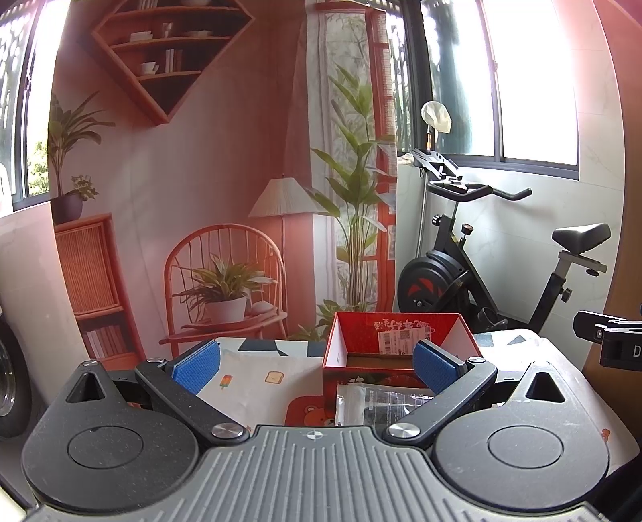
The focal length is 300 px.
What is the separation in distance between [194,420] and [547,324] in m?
1.52

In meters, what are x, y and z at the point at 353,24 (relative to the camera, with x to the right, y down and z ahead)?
(0.152, -0.971, 0.877)

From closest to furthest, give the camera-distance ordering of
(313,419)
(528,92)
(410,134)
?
(313,419), (528,92), (410,134)

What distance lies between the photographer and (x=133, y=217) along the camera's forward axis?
0.76m

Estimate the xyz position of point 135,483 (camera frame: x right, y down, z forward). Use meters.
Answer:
(-0.034, 0.040, 0.038)

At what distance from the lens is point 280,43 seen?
790mm

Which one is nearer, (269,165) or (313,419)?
(313,419)

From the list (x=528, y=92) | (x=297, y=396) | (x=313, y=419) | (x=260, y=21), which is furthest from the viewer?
(x=528, y=92)

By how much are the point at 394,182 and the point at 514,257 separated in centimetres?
71.5

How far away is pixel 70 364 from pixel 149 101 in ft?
3.02

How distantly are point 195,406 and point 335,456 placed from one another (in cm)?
3.9

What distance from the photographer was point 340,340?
692 millimetres

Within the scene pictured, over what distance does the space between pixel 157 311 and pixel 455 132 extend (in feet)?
5.97

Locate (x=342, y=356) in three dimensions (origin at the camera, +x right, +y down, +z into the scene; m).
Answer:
(0.061, 0.195, 0.662)

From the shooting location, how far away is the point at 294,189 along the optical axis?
3.190 feet

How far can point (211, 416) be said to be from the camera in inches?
2.57

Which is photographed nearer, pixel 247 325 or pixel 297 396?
pixel 297 396

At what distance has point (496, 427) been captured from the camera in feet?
0.18

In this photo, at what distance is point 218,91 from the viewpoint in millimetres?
764

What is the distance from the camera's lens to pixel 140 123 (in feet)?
2.26

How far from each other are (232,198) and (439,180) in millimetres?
847

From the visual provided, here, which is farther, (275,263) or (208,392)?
(275,263)

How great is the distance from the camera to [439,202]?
1582 mm
